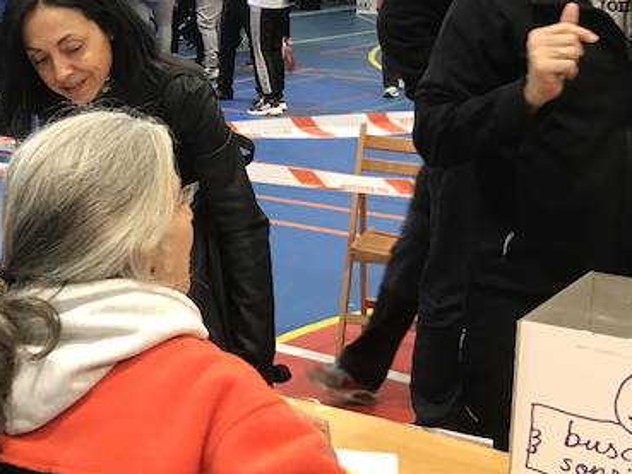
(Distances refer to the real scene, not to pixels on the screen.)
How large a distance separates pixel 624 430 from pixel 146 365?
2.02 feet

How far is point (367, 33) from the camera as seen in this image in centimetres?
1641

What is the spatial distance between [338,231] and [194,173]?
4032 mm

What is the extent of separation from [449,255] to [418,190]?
0.57 m

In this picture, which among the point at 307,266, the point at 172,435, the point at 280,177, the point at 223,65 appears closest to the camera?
the point at 172,435

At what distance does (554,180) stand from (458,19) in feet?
1.17

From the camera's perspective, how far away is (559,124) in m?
2.21

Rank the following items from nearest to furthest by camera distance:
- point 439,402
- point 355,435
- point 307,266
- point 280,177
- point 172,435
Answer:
point 172,435 → point 355,435 → point 439,402 → point 280,177 → point 307,266

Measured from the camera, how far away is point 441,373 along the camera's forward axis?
2.99m

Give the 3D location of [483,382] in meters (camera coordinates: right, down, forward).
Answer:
(0.31, 0.27, 2.38)

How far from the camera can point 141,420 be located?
4.07 feet

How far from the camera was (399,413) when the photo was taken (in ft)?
13.7

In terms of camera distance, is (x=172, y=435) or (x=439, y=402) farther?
(x=439, y=402)

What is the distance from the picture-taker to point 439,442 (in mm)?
2124

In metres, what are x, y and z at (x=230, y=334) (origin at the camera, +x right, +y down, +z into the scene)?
(-0.18, 0.21, 2.59)

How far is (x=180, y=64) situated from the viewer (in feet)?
8.57

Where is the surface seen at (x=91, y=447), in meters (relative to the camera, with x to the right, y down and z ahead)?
(-0.23, 0.22, 1.25)

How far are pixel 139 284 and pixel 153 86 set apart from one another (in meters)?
1.26

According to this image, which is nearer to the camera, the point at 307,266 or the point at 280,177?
the point at 280,177

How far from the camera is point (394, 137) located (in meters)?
4.78

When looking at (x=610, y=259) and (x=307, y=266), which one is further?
(x=307, y=266)

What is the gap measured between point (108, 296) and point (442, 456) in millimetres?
923

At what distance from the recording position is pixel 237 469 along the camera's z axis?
1205mm
